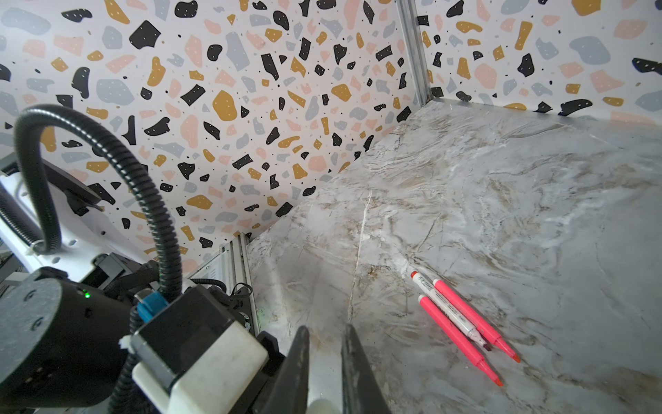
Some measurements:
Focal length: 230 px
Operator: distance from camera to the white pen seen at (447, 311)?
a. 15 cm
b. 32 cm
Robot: b. 32 cm
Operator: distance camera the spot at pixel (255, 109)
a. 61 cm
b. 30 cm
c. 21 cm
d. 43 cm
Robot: a. 61 cm
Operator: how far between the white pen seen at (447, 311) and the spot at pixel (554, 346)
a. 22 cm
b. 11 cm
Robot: b. 11 cm
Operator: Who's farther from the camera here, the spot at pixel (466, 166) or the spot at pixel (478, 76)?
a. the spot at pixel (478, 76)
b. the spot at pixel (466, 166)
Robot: a. the spot at pixel (478, 76)
